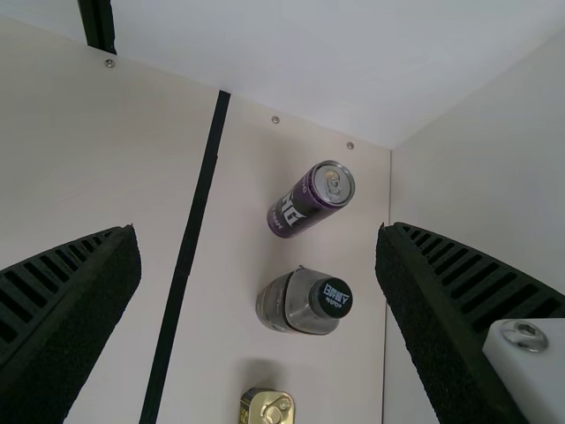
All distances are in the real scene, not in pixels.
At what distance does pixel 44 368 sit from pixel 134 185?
1.411 feet

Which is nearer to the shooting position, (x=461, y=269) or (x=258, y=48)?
(x=461, y=269)

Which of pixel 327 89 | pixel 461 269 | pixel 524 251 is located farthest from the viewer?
pixel 327 89

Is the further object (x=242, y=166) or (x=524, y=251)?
(x=242, y=166)

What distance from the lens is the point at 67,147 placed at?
44.1cm

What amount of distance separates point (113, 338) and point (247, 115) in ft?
1.197

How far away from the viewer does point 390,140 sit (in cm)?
61.0

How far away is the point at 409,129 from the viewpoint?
1.898ft

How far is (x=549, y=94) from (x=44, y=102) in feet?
1.995

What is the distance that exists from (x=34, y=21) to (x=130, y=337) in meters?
0.440

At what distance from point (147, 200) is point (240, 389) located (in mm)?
267

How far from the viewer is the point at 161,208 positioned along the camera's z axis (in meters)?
0.459

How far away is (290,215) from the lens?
43.8 cm

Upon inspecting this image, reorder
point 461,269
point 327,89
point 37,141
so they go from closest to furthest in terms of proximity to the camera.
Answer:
point 461,269
point 37,141
point 327,89

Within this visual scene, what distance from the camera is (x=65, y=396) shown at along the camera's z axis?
0.067 meters

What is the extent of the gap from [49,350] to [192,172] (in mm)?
445

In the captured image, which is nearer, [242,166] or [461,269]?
[461,269]

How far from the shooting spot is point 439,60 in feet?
1.463

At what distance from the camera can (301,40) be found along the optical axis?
445 millimetres

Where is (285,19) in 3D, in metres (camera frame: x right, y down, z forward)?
(0.003, -0.234, 0.420)

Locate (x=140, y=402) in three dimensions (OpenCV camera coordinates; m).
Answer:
(-0.160, 0.214, 0.386)

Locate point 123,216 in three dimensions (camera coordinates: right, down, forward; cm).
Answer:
(-20.4, 0.7, 43.9)

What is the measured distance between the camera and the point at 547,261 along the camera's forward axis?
0.335 metres
